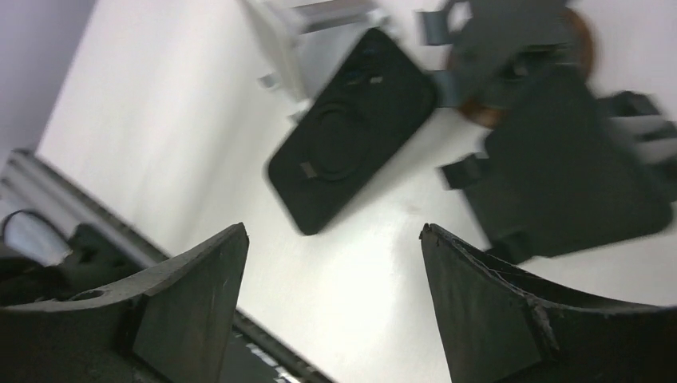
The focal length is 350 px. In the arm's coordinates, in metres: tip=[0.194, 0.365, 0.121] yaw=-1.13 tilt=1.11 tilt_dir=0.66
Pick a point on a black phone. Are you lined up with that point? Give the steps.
Black phone: pixel (374, 104)
Spot straight below the gripper: (396, 240)
Error right in the image ≈ 0.000 m
Error up in the image ≈ 0.084 m
Image right, in the arm's axes = (cos(yaw), sin(yaw)) = (cos(-1.13), sin(-1.13)) = (0.427, -0.904)
Image up, in the arm's axes = (-sin(yaw), cos(yaw)) = (0.904, 0.427)
Move = error right * image right + error up * image up = 0.000 * (0.427, -0.904) + 0.084 * (0.904, 0.427) = (0.076, 0.036) m
Goal = tip + move = (0.194, 0.365) + (0.076, 0.036) = (0.270, 0.401) m
Distance to move = sqrt(0.076^2 + 0.036^2) = 0.084 m
Lined up (within 0.02 m)? 0.084 >= 0.02, so no
